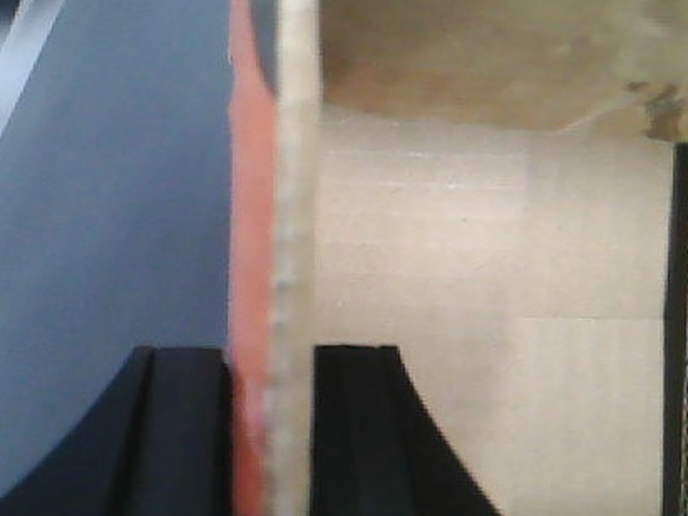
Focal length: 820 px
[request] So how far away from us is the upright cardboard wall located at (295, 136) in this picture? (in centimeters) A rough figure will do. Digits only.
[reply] 9
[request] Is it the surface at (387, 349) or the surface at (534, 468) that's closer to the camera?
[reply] surface at (387, 349)
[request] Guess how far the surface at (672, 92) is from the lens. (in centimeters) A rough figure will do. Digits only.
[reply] 23
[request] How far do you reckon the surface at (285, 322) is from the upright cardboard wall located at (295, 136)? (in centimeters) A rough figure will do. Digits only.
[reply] 2
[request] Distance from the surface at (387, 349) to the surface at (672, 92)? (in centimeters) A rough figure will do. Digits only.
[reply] 15
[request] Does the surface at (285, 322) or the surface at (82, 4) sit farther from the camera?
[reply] surface at (82, 4)
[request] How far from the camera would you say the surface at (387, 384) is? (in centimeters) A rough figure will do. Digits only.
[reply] 10
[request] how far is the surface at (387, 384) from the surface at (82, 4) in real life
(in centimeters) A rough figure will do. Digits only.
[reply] 51
